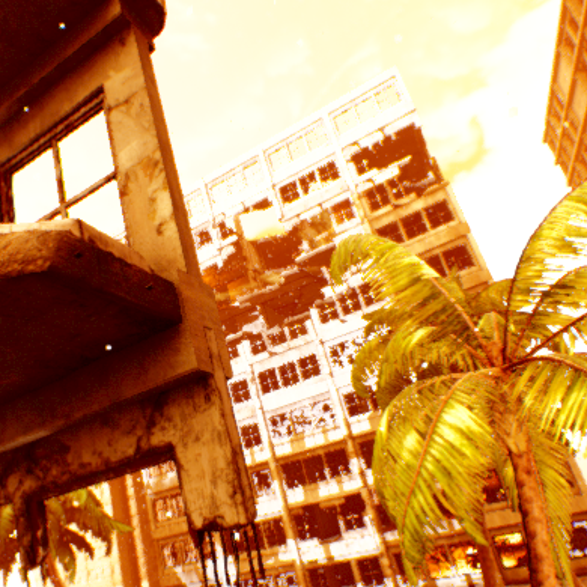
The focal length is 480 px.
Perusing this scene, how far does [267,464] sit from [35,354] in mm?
28601

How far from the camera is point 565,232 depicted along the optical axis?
649 cm

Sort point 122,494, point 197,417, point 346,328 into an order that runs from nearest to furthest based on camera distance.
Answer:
point 197,417
point 346,328
point 122,494

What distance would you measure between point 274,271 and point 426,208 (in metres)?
14.5

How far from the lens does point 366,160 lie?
36173mm

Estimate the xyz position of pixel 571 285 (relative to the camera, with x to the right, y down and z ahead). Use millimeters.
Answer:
(3561, -50, 6893)

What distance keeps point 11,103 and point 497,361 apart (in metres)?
6.24

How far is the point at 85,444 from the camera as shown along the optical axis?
3.09 m

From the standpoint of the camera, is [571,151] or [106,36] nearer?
[106,36]

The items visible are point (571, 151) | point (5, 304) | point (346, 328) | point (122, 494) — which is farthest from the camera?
point (571, 151)

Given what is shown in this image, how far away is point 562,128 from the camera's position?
53.0 m

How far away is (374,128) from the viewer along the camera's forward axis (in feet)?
109

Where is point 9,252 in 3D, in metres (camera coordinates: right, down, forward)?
(-1.27, -0.18, 2.03)

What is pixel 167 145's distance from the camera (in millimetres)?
3706

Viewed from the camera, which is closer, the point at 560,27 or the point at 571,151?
the point at 560,27

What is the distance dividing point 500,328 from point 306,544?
24.2 m

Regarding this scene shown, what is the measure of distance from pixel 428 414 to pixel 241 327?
109ft

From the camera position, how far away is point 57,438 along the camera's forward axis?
10.5 feet

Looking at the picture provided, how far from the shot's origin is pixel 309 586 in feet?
86.5

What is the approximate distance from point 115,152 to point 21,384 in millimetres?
1930

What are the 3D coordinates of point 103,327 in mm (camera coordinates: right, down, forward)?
(-1087, 196, 2608)

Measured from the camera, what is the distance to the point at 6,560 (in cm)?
2029

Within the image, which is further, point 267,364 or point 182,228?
point 267,364
